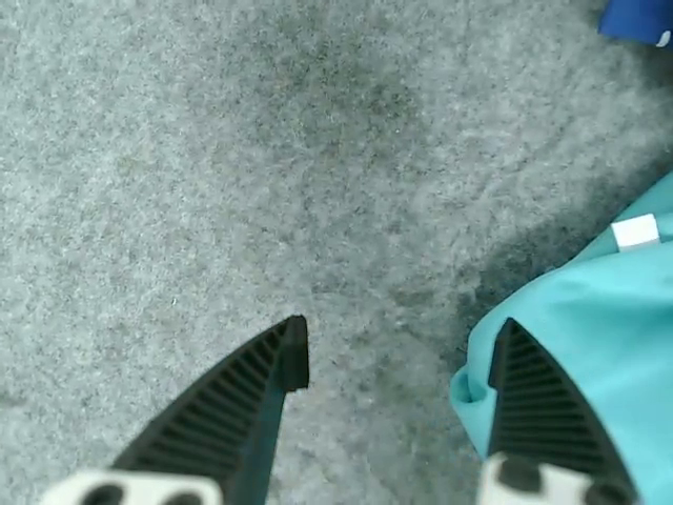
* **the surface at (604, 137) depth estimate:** 0.198 meters
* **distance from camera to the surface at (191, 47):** 0.212 meters
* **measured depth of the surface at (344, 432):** 0.224 meters
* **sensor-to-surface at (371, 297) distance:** 0.215 meters
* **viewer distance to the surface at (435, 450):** 0.220 meters
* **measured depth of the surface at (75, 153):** 0.223 meters
